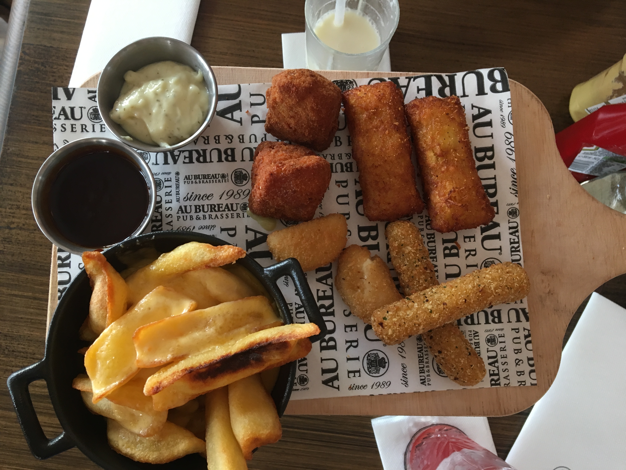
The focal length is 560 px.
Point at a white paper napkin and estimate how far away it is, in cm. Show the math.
Pixel: (300, 52)
Edge pixels: (282, 49), (390, 64)
Size in pixels = √((390 - 282)² + (64 - 49)²) = 109 px
True size ≈ 7.1 cm
Depth = focal length × true size / size in pixels = 560 × 7.1 / 109 = 36.5 cm
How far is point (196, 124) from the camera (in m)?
0.306
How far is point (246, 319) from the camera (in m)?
0.250
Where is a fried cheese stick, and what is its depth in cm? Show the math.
Pixel: (421, 281)
Edge pixels: (392, 222), (470, 386)
Size in pixels = √((470 - 392)² + (386 - 222)²) = 182 px
True size ≈ 10.4 cm
Depth = focal length × true size / size in pixels = 560 × 10.4 / 182 = 32.0 cm
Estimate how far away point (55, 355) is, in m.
0.253
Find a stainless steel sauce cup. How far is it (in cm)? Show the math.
Pixel: (68, 157)
Edge pixels: (34, 213), (138, 155)
Size in pixels = √((138 - 34)² + (213 - 155)²) = 119 px
True size ≈ 6.3 cm
Depth = focal length × true size / size in pixels = 560 × 6.3 / 119 = 29.6 cm
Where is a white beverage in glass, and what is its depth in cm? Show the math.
Pixel: (348, 32)
Edge pixels: (315, 26), (380, 39)
Size in pixels = √((380 - 315)² + (39 - 26)²) = 66 px
True size ≈ 4.2 cm
Depth = focal length × true size / size in pixels = 560 × 4.2 / 66 = 35.6 cm
